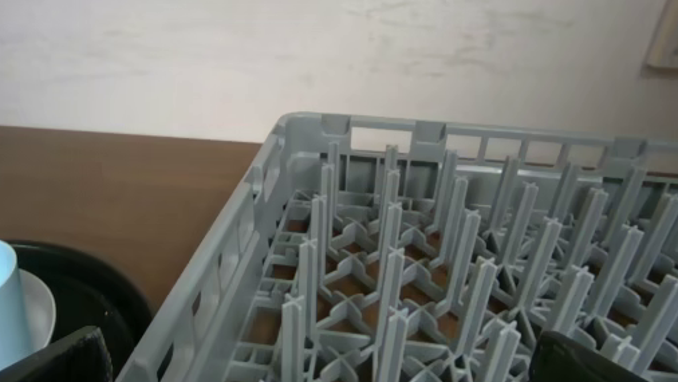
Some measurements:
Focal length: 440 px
What is the depth value of the point at (x=528, y=136)? I need it in cm. Reply in plain English. -> Somewhere near 42.8 centimetres.
What's the range from the camera to the point at (x=483, y=204)? I need it in cm. Reply in plain English. -> Depth: 47.1 centimetres.
Estimate the camera's range to the point at (x=433, y=299). I need it in cm. Reply in plain English. -> It's about 35.3 centimetres away.
How far away from the viewer does the point at (x=335, y=152) sit? I need it in cm. Reply in plain English. -> About 45.1 centimetres from the camera.
